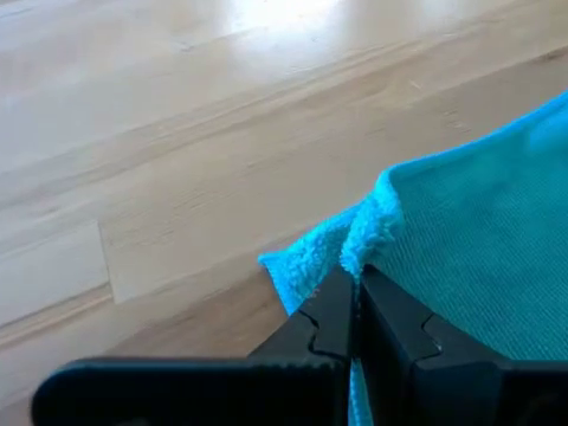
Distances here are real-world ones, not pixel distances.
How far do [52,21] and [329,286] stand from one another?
0.25 meters

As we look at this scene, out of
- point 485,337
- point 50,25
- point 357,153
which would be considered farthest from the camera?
point 50,25

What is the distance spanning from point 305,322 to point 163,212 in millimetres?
124

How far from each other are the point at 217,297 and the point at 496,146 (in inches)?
5.57

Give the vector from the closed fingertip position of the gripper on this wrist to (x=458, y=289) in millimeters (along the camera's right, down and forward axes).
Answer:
(49, 11, 40)

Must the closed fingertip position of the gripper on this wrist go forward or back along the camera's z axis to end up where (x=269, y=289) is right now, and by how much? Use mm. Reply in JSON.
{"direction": "forward", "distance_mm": 52}

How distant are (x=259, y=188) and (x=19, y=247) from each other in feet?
0.35

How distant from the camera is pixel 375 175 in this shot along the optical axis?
0.586 ft

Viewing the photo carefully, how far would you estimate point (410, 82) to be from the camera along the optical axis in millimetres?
202

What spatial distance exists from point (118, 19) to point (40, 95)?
2.53 inches

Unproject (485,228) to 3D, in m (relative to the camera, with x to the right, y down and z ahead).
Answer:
(0.087, 0.007, 0.156)

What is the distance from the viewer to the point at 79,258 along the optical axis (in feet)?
0.56

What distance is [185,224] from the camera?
6.91 inches

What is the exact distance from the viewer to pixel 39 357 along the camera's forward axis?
15.6 cm

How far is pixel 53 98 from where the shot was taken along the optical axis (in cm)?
21.3

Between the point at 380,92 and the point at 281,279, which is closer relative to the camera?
the point at 281,279

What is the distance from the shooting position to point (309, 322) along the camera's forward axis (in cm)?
7.0

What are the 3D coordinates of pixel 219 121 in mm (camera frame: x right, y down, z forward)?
(-32, -46, 199)

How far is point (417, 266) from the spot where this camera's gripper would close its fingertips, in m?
0.05

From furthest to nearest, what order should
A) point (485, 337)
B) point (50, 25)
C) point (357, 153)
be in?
1. point (50, 25)
2. point (357, 153)
3. point (485, 337)

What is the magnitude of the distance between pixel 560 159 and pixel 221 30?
0.636 feet

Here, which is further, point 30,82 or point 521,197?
point 30,82

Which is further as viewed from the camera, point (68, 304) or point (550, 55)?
point (550, 55)

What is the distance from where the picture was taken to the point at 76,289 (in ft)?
0.55

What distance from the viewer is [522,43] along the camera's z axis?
20.9 cm

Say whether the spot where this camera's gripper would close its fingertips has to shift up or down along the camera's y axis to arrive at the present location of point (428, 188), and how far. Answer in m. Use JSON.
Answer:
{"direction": "up", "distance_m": 0.031}

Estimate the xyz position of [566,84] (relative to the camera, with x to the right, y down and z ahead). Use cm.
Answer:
(15.5, -7.1, 19.4)
